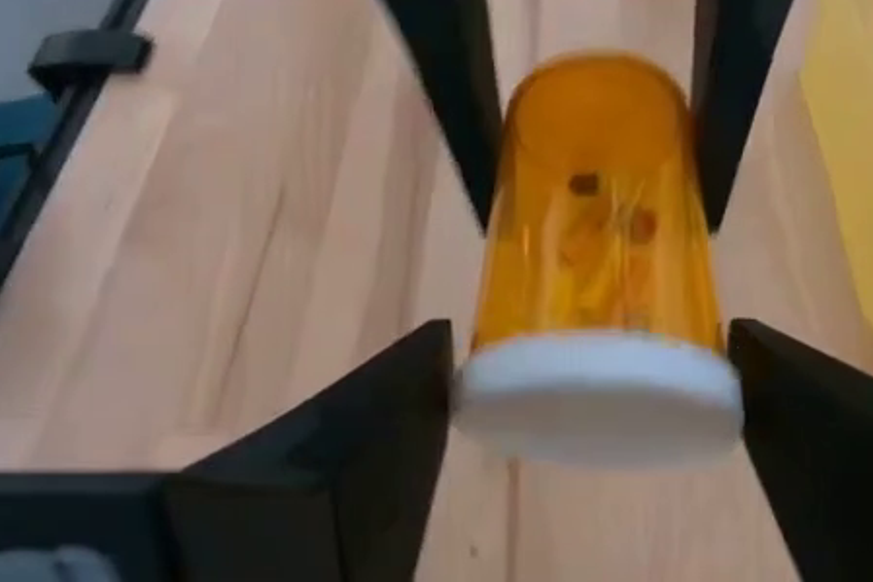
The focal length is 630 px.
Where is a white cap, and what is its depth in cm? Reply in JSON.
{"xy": [578, 398], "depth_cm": 9.0}
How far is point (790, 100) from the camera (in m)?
0.326
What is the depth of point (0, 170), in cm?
29.2
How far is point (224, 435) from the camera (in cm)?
24.3
